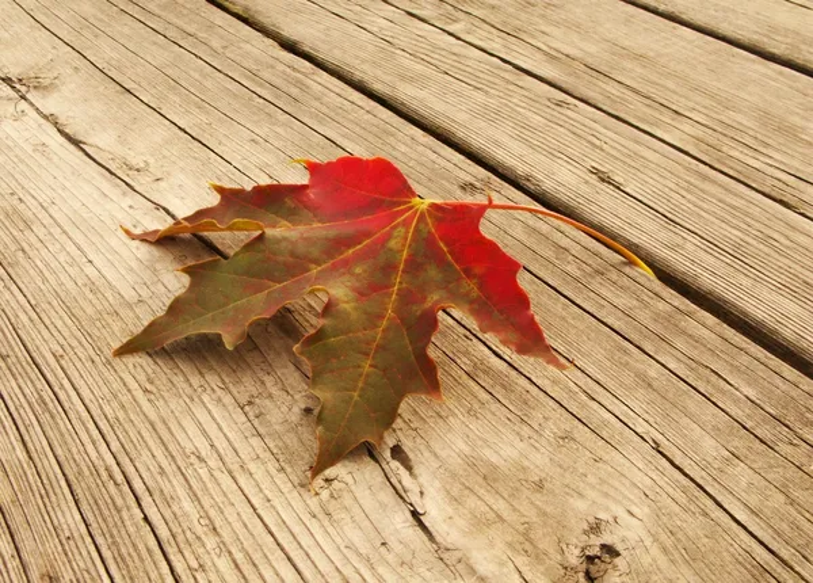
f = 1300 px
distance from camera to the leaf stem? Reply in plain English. That's 280 millimetres.
